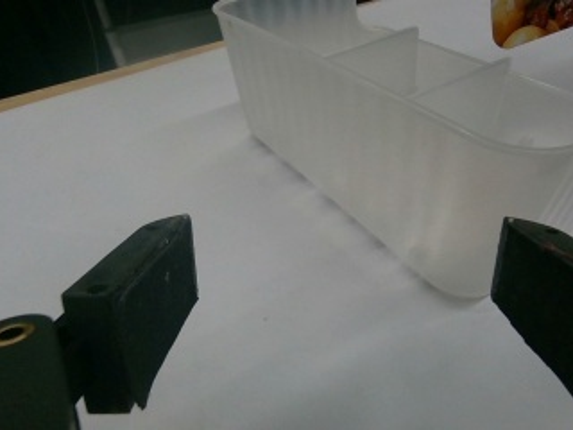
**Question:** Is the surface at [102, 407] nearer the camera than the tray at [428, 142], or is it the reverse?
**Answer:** The surface at [102, 407]

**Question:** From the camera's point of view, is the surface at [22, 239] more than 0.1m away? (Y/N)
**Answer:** Y

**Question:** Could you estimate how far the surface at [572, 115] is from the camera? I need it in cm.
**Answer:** About 21.3cm

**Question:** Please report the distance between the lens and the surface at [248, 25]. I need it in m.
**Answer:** About 0.227m

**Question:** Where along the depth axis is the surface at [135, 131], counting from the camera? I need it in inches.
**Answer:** About 13.3in

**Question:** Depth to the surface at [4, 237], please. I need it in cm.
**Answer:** About 25.3cm

